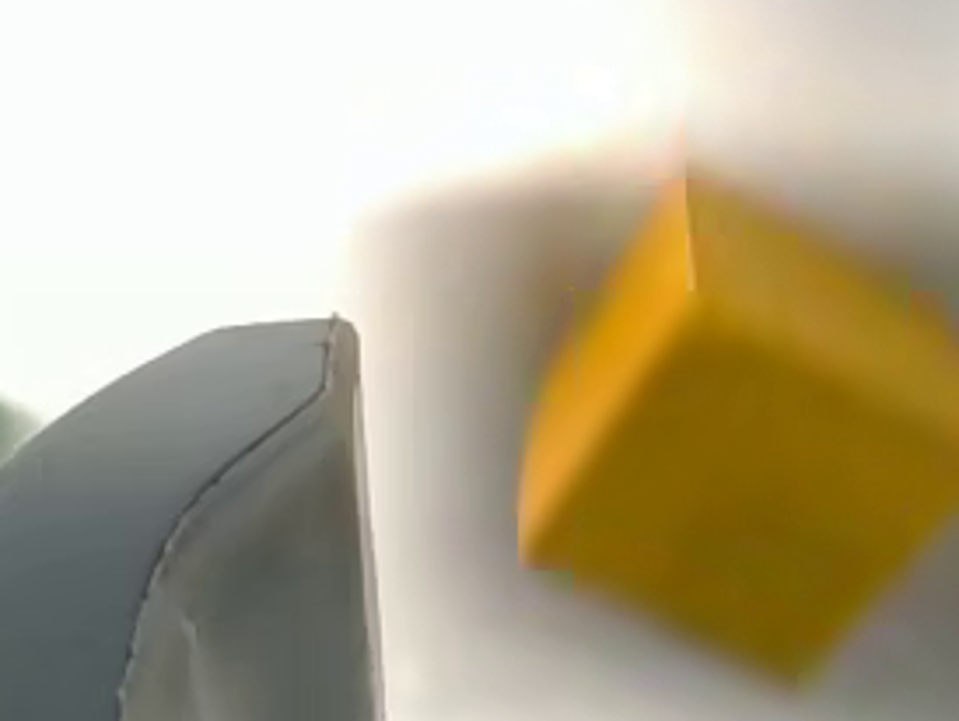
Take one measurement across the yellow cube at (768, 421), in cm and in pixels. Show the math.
Real size ≈ 5.5 cm
Endpoints: (662, 626), (856, 254)
Size in the image = √((856 − 662)² + (626 − 254)²) = 420 px
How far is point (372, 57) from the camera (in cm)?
17.8
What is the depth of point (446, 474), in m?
0.210
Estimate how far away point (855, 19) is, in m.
0.165
